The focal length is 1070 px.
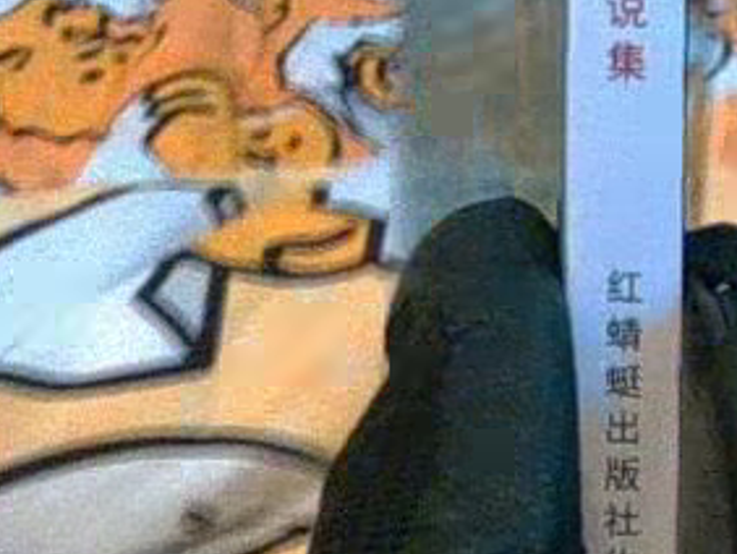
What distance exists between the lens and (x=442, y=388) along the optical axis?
2.94 inches

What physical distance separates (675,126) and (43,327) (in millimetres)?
275

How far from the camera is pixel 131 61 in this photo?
0.614 metres

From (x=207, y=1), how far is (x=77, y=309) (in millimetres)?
358

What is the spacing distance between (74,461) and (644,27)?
25.8cm

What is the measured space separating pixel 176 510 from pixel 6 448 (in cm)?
4.8

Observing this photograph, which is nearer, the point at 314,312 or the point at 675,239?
the point at 675,239

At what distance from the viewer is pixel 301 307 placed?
338 millimetres

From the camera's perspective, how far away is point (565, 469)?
68 mm

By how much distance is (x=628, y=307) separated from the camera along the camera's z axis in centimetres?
8.2

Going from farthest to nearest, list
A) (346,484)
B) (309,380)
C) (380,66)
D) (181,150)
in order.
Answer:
1. (380,66)
2. (181,150)
3. (309,380)
4. (346,484)

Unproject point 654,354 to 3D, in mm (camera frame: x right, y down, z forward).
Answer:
(23, 6, 83)

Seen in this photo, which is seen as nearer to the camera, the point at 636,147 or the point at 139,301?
the point at 636,147

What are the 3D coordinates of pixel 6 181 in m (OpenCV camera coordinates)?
(-0.161, -0.044, 0.505)

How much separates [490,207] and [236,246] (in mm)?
260

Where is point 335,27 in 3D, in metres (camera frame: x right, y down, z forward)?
(-0.020, -0.160, 0.683)

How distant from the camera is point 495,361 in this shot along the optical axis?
0.076 meters

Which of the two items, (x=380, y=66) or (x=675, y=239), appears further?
(x=380, y=66)

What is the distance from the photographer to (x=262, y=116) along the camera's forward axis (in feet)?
1.853

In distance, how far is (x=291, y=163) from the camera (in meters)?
0.525

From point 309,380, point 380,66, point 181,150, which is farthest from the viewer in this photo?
point 380,66

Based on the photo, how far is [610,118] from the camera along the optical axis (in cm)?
8.0
